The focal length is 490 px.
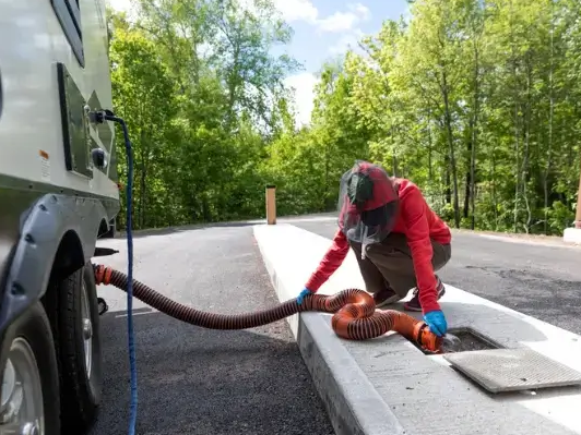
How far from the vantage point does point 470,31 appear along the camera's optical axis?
64.2 feet

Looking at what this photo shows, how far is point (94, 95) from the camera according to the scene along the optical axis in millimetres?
3344

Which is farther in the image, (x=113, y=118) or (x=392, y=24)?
(x=392, y=24)

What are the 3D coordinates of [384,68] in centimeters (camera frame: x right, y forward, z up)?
(509, 2656, 807)

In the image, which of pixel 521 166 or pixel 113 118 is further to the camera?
pixel 521 166

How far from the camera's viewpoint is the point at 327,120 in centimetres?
3683

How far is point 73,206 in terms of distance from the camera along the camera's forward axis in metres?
2.13

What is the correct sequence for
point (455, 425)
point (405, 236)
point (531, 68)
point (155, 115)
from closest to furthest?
point (455, 425), point (405, 236), point (531, 68), point (155, 115)

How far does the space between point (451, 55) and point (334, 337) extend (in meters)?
19.1

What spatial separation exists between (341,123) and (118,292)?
31256 millimetres

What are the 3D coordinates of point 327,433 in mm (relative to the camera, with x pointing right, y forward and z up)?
(185, 2491, -1093)

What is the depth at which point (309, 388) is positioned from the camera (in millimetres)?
3068

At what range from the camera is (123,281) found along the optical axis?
4.01m

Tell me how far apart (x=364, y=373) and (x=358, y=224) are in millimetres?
1203

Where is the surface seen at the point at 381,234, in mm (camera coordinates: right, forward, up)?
(626, 3382, -120)

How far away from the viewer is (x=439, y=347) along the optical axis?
3211 mm

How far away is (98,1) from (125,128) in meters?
1.84

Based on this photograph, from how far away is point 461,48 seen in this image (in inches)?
776

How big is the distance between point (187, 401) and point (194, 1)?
108ft

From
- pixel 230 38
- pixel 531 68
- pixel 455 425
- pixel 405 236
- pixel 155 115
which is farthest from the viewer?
pixel 230 38

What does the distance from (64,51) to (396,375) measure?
232cm

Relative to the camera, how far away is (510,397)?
237 cm
